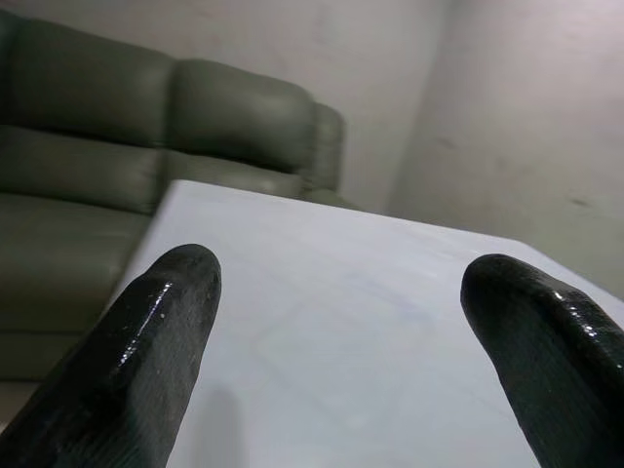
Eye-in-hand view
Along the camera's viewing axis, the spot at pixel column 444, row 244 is 30.9 inches out.
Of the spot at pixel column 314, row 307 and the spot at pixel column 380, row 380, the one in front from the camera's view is the spot at pixel column 380, row 380.
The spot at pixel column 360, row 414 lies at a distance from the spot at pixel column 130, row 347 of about 9.5 inches.
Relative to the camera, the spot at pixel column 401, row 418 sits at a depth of 10.8 inches.
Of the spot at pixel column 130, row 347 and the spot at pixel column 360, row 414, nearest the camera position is the spot at pixel column 130, row 347.
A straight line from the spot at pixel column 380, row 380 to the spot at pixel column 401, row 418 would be 1.5 inches long.
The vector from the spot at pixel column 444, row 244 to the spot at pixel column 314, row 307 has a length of 18.3 inches.
